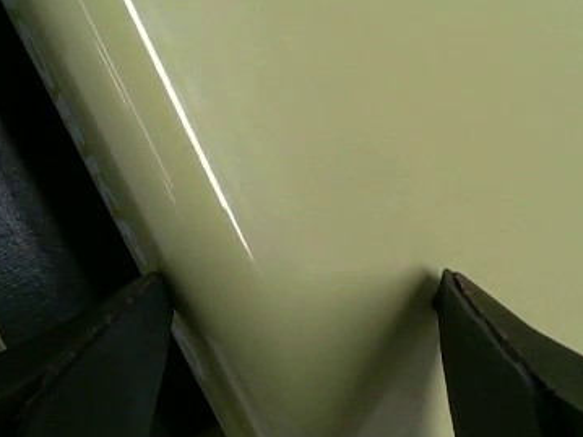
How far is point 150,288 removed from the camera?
134 mm

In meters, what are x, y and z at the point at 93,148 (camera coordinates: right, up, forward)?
(-0.043, 0.015, 0.141)

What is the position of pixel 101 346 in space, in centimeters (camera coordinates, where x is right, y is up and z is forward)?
(-3.1, -2.1, 10.6)

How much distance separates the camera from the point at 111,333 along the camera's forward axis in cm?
11.1

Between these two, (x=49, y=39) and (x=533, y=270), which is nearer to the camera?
(x=49, y=39)

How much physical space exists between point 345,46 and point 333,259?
0.149 feet

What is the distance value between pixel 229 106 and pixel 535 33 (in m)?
0.083

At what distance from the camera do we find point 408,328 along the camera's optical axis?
14.2 centimetres

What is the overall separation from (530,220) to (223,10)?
0.090 meters

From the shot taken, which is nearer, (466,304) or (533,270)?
(466,304)

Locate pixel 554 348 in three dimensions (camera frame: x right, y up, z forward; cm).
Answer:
(4.1, -2.0, 9.7)

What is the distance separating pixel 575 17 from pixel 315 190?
88 millimetres

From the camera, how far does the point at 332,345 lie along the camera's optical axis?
135 millimetres

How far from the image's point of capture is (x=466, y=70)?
14.8 cm

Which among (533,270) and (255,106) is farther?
(533,270)

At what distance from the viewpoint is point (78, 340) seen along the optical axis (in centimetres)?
10.2

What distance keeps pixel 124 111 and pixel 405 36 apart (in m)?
0.064

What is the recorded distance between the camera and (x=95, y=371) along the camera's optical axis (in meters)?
0.103

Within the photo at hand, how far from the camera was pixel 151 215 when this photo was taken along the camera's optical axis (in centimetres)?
12.9

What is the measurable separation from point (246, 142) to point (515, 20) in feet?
0.253

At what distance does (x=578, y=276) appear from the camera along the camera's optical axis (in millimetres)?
164
